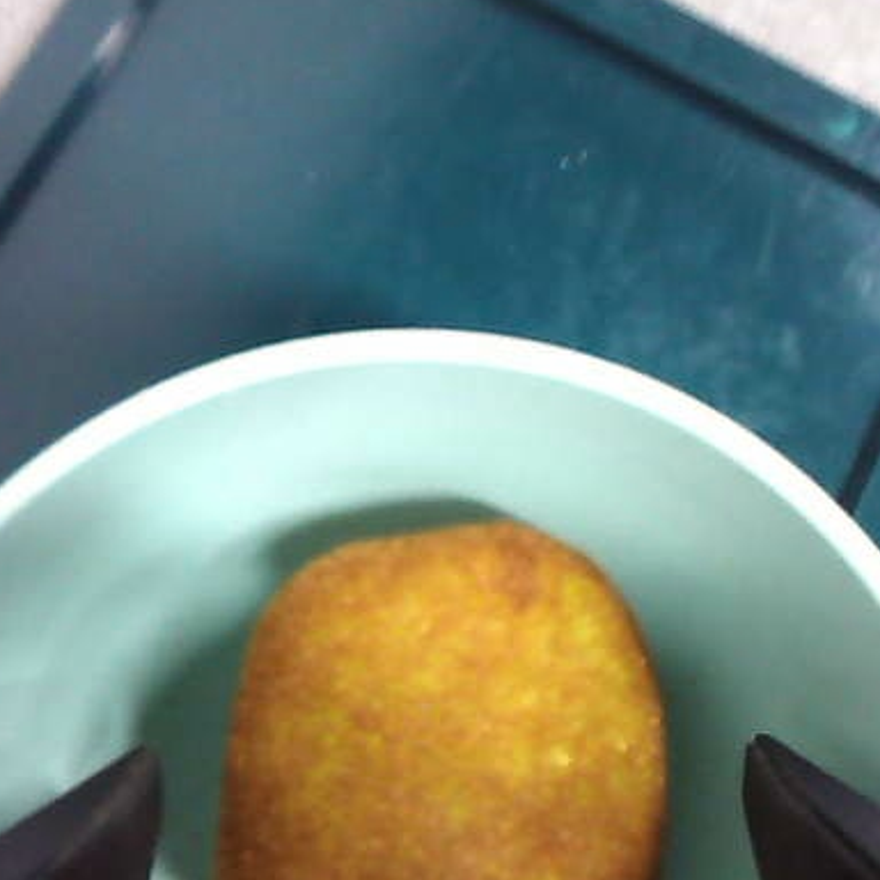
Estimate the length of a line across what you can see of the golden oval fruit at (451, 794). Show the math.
True size ≈ 5.4 cm
Edge pixels: (223, 794), (665, 794)
Apparent size = 665 - 223 = 442 px
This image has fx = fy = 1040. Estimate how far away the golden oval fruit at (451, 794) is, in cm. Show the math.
Distance from the camera = focal length * true size / apparent size = 1040 * 5.4 / 442 = 12.7 cm
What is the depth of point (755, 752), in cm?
11.8
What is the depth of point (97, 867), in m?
0.103
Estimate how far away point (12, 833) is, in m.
0.099
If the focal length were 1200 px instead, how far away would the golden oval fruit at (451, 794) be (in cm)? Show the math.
Distance from the camera = focal length * true size / apparent size = 1200 * 5.4 / 442 = 14.7 cm
